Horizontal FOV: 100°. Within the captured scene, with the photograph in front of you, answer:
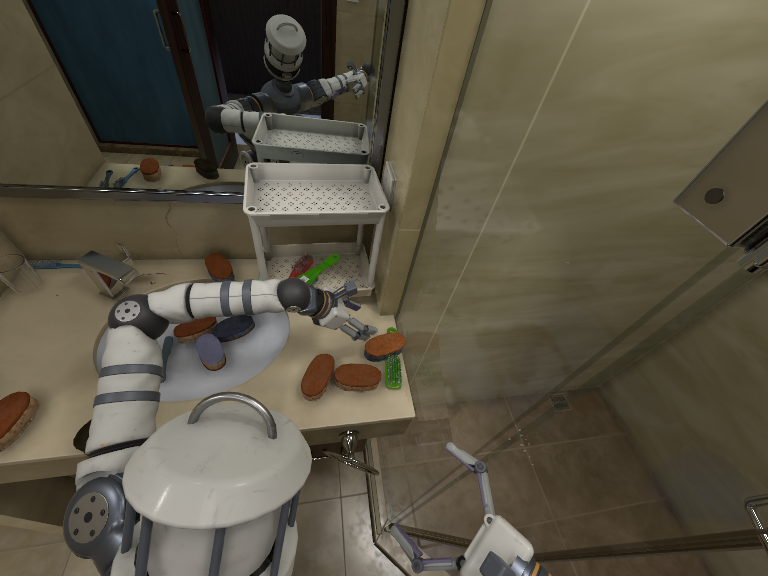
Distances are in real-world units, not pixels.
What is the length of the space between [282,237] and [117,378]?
614mm

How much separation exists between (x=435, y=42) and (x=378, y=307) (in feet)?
2.242

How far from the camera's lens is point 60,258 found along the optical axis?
0.965 m

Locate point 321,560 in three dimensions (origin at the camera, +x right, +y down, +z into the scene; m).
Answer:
(-0.233, 1.017, 1.213)

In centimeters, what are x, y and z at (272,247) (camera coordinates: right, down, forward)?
(-33.9, -12.3, 98.9)

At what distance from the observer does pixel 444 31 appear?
480 mm

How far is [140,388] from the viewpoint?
519mm

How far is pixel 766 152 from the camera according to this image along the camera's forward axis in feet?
0.578

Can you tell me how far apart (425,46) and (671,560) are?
6.893 ft

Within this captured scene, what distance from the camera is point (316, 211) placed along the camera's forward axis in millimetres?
697

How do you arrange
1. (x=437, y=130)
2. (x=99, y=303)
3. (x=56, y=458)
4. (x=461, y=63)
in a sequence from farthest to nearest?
(x=99, y=303), (x=56, y=458), (x=437, y=130), (x=461, y=63)

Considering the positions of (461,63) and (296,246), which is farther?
(296,246)

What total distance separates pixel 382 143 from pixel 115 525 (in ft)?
2.869

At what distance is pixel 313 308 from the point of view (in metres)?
0.666

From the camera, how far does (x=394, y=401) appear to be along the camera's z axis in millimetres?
828

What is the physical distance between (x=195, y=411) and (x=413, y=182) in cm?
54.9

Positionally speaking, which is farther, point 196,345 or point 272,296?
point 196,345

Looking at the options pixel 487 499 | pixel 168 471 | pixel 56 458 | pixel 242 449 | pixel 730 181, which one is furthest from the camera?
pixel 56 458

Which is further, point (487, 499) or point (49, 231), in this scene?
point (49, 231)

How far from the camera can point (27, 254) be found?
0.937m

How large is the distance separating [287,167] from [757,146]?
0.805 metres

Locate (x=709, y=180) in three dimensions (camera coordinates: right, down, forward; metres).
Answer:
(0.202, -0.067, 0.202)

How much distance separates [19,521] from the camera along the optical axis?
92.4 centimetres
